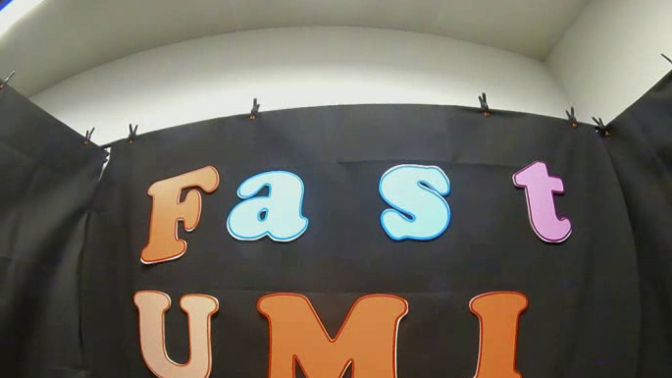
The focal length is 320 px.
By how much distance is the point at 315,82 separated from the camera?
4.418ft

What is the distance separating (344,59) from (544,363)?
1547 millimetres

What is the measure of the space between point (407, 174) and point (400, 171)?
0.020 metres

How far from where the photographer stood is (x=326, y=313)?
25.59 inches

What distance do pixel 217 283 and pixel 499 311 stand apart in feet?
2.251

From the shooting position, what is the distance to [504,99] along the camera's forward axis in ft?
4.397

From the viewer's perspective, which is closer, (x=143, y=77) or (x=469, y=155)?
(x=469, y=155)

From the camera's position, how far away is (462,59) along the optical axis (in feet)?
4.828

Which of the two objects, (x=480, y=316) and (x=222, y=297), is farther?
(x=222, y=297)

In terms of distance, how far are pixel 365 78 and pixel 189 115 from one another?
2.521 ft

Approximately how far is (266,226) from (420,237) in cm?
37.4

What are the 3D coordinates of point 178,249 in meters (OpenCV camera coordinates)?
(-0.425, 0.164, 0.776)

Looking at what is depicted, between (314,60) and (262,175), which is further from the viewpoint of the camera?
(314,60)

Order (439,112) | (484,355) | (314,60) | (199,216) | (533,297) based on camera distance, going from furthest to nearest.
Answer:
(314,60) > (439,112) > (199,216) > (533,297) > (484,355)

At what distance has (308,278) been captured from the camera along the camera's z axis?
2.302 ft

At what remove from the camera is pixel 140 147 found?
38.85 inches

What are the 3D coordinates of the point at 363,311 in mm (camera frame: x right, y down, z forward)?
(59, 300, 642)

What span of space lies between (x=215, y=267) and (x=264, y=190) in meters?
0.259

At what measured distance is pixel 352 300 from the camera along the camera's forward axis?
0.659 metres

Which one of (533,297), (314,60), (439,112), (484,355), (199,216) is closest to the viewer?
(484,355)

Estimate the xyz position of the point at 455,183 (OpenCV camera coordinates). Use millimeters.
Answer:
(307, -28, 799)

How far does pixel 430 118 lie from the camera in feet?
3.034

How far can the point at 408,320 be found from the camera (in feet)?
2.055
